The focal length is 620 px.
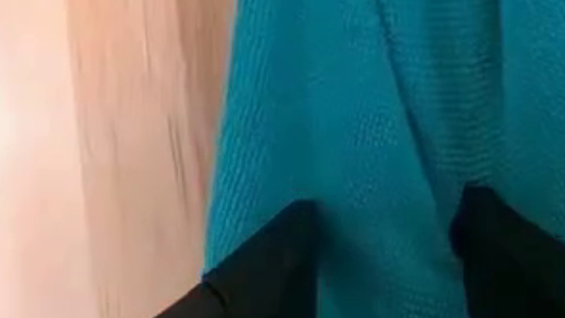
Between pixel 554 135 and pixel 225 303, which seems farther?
pixel 554 135

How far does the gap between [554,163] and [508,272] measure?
0.87 inches

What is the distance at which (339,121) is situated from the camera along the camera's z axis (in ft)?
0.336

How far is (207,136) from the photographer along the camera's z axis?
4.09 inches

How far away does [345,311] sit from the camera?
10.8cm

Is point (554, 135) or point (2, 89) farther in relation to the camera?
point (2, 89)

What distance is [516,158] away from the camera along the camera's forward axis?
9.7 centimetres

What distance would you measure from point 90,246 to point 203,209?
0.079 ft

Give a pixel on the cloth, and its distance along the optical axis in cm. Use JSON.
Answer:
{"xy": [380, 238], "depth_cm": 10.5}

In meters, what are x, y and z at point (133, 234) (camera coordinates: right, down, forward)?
(-0.026, 0.013, 0.113)

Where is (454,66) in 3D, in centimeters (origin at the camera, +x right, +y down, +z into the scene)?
(2.8, -1.5, 9.7)

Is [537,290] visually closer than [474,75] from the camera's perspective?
Yes

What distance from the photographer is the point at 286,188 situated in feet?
0.344

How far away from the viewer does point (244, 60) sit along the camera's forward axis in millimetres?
100

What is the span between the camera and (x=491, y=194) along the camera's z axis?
100mm

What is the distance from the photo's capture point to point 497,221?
0.092 meters

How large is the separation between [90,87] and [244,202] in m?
0.033
